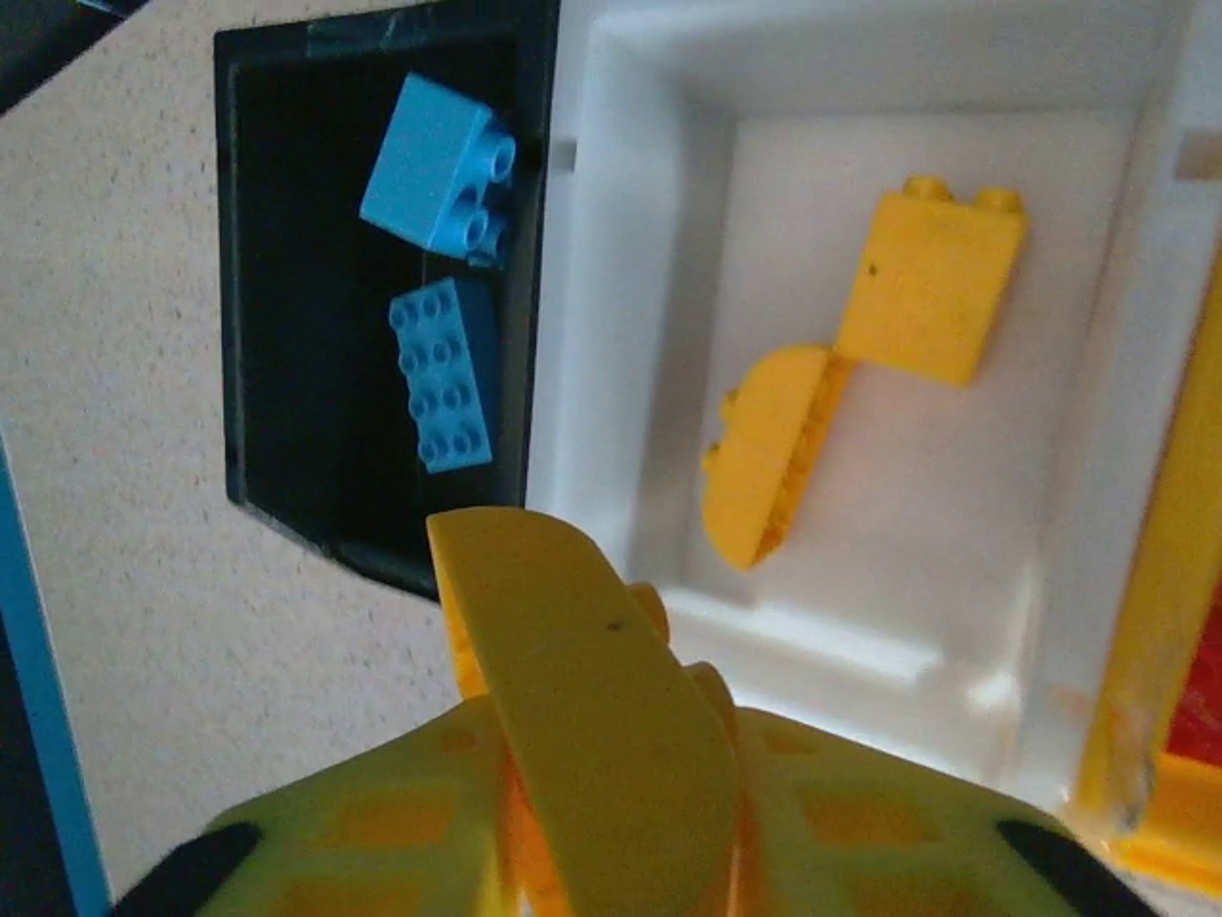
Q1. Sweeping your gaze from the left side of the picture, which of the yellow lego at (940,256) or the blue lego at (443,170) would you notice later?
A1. the yellow lego

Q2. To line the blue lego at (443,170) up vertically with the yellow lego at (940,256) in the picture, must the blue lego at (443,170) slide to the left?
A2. no

